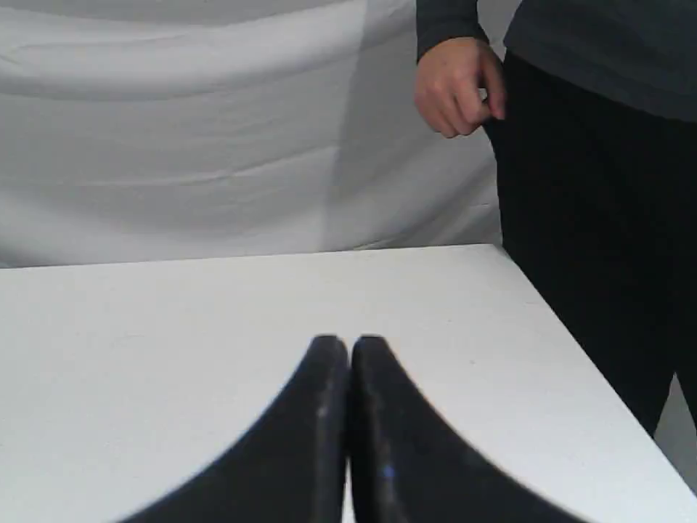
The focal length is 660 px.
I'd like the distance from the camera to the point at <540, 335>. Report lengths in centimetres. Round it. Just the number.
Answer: 51
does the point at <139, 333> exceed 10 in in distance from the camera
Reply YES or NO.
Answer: YES
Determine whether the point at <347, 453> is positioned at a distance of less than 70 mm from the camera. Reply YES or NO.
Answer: NO
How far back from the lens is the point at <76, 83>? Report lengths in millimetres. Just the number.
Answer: 957
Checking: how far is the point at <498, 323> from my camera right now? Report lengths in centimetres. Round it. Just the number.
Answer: 53
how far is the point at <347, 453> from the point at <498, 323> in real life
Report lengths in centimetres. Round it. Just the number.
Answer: 44
